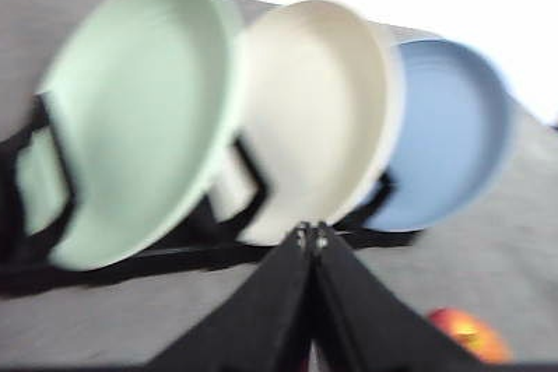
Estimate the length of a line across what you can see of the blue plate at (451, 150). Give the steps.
Physical span ≈ 17.0 cm
Edge pixels: (431, 223), (463, 46)
Apparent span = √((463 − 431)² + (223 − 46)²) = 180 px
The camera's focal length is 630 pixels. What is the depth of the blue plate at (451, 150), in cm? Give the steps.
Depth = focal length × physical span / apparent span = 630 × 17.0 / 180 = 59.5 cm
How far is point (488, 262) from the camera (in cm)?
65.6
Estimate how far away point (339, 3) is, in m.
0.485
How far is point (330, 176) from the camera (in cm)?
45.3
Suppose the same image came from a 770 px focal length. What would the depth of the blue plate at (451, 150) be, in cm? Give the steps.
Depth = focal length × physical span / apparent span = 770 × 17.0 / 180 = 72.7 cm
